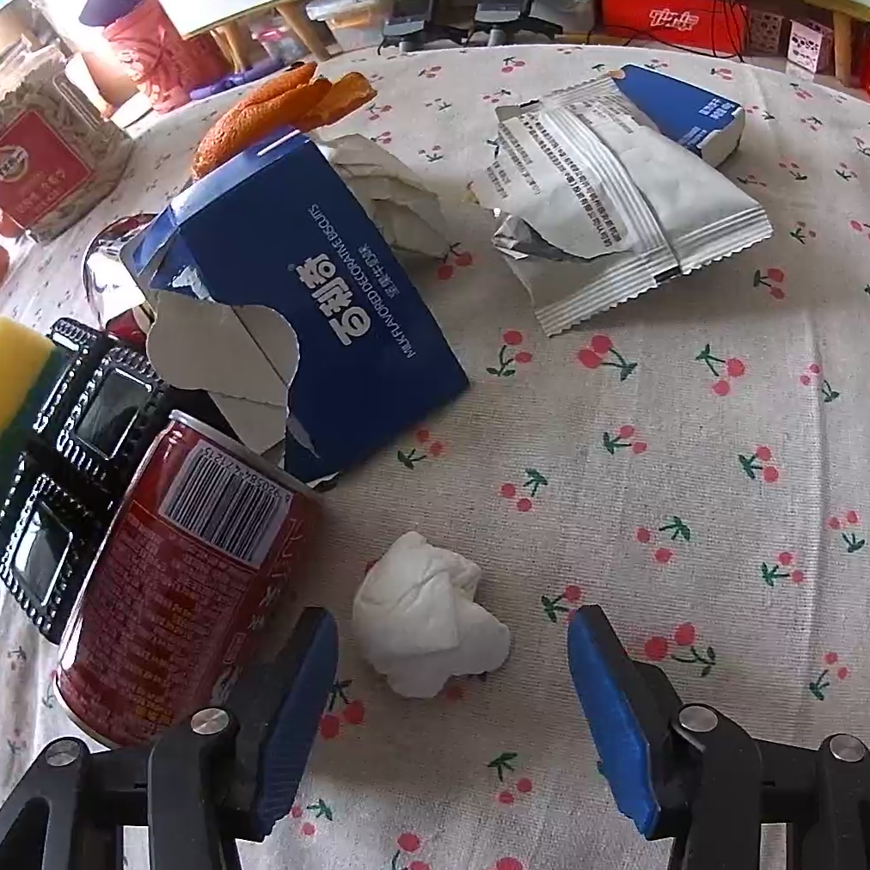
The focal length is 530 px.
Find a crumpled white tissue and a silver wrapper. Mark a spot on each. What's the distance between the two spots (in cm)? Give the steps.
Crumpled white tissue: pixel (431, 623), depth ~ 12.1 cm
Silver wrapper: pixel (615, 215), depth ~ 13.2 cm
Gap across the image ~ 12.0 cm
Depth gap = 13.2 - 12.1 = 1.1 cm
Distance = sqrt(gap across the image**2 + depth gap**2) = sqrt(12.0**2 + 1.1**2) = 12.1 cm
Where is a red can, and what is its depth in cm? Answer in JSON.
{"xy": [177, 576], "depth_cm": 11.1}
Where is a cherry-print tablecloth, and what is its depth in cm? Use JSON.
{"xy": [753, 481], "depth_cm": 13.1}
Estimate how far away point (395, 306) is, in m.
0.14
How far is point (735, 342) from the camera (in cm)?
14.4
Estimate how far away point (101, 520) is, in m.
0.14
